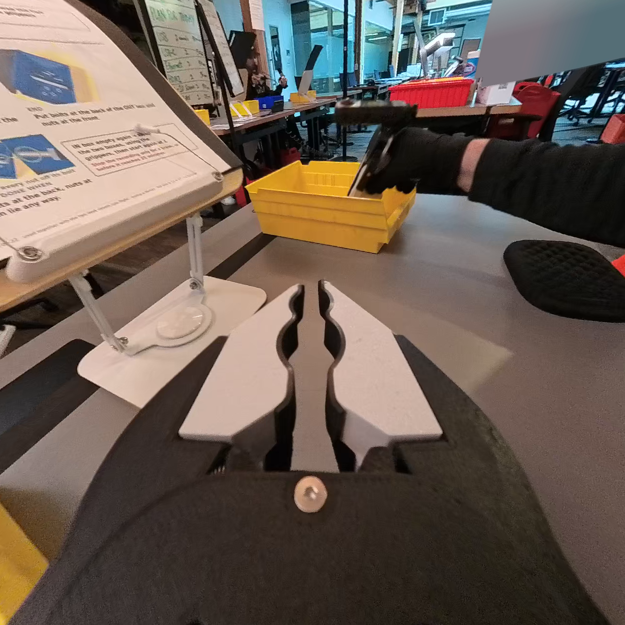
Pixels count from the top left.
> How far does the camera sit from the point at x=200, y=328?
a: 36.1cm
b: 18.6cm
a
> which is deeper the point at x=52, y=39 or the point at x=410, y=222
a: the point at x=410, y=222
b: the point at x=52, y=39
a
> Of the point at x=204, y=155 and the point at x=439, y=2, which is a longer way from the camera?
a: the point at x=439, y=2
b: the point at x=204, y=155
a
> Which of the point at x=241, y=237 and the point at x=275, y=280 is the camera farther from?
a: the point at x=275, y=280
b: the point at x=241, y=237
b
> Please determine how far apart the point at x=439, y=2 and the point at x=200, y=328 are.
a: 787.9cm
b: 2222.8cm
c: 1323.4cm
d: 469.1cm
a
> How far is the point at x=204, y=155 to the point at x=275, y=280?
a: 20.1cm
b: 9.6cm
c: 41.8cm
a
